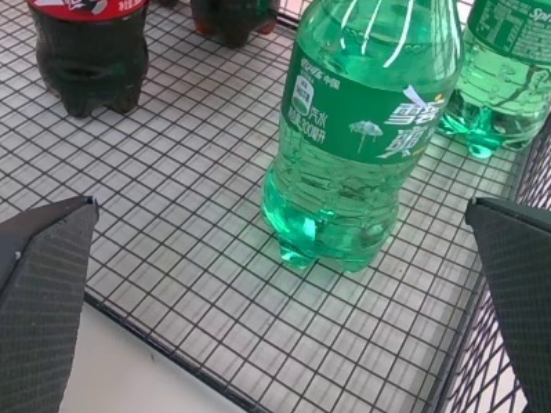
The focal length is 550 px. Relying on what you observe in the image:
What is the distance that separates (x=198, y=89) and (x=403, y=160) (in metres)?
0.175

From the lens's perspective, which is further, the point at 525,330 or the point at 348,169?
the point at 348,169

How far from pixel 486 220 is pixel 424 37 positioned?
105mm

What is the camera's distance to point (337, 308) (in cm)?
25.7

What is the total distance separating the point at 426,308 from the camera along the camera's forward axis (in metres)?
0.267

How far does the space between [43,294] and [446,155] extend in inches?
12.25

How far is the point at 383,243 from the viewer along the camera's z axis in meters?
0.268

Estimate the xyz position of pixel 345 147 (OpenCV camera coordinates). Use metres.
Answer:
(0.026, -0.022, 0.207)

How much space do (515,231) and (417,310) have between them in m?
0.182

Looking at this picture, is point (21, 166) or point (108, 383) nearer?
point (108, 383)

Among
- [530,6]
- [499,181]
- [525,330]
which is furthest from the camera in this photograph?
[499,181]

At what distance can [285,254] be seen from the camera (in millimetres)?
268

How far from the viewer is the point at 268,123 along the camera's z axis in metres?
0.339

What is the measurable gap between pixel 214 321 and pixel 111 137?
0.128 m

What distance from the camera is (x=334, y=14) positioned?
0.187 metres

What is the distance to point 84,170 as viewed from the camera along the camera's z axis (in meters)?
0.283

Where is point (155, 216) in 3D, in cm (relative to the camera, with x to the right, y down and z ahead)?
(-6.0, 0.5, 27.2)

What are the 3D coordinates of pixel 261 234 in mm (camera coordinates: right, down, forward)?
(-7, 14, 278)

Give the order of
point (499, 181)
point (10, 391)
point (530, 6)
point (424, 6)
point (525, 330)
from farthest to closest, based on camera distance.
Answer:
point (499, 181) → point (530, 6) → point (424, 6) → point (525, 330) → point (10, 391)

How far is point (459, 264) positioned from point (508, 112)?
0.098m

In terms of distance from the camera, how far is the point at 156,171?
292 millimetres

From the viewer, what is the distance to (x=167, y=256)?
25.7 cm

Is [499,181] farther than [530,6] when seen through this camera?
Yes
